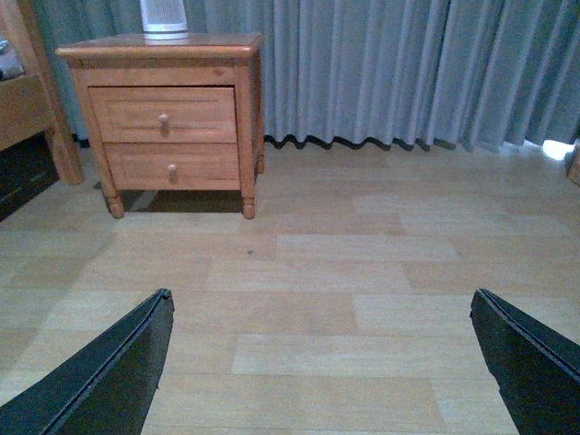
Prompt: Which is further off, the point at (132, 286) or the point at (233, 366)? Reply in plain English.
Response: Probably the point at (132, 286).

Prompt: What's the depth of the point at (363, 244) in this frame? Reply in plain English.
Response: Around 104.3 cm.

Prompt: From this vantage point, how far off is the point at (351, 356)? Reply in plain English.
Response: About 71.4 cm.

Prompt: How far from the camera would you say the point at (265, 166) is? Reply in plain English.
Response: It's roughly 148.5 cm from the lens.

